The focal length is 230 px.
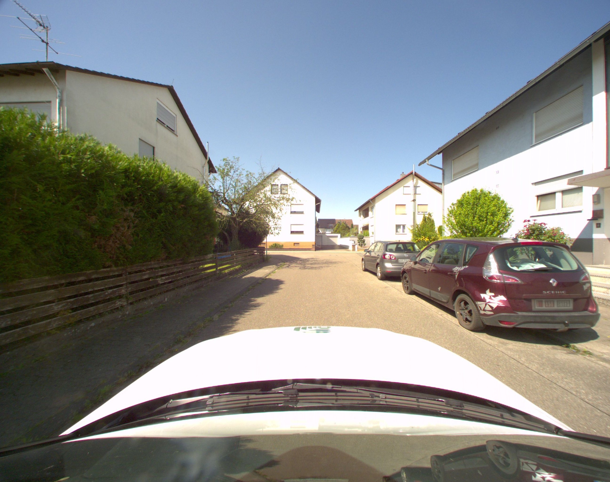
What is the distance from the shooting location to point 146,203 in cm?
490

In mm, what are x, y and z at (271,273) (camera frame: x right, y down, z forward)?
(-1796, 1608, 11008)

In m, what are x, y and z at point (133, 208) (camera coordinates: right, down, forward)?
(-3.23, -0.56, 4.18)

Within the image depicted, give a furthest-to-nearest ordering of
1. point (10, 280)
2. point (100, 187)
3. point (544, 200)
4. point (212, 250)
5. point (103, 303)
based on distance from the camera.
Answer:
point (544, 200) → point (212, 250) → point (103, 303) → point (100, 187) → point (10, 280)

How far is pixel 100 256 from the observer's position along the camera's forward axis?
383 centimetres

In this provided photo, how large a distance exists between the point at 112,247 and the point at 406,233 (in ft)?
105

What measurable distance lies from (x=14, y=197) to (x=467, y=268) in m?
6.58

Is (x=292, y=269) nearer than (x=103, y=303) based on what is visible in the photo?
No

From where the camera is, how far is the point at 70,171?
10.7ft

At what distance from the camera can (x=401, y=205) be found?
103 ft

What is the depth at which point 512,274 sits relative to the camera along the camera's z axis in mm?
3476

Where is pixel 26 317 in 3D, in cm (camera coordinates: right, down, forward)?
(-368, 99, 296)

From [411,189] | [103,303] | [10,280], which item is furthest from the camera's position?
[411,189]

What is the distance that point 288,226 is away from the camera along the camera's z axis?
3211 centimetres

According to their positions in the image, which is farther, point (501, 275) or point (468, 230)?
point (468, 230)

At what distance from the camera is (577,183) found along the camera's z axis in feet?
21.7

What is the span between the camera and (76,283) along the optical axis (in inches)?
157

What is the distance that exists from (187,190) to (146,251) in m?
1.72

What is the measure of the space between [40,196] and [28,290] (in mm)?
1247

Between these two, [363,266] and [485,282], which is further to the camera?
[363,266]

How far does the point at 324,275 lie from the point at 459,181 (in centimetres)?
1069

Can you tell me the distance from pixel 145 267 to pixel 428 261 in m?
6.70

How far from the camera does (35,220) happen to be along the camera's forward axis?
9.48 ft
